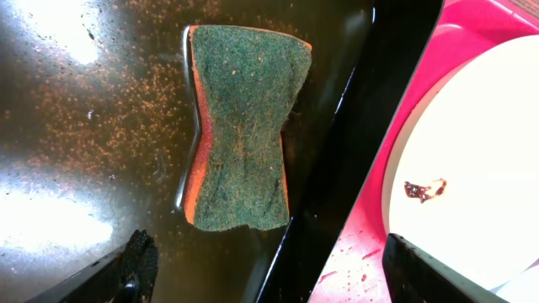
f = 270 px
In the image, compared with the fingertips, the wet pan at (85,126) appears higher.
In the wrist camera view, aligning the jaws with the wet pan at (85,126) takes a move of 86 millimetres left and 27 millimetres up.
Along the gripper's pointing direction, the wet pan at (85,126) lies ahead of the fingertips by 48 millimetres.
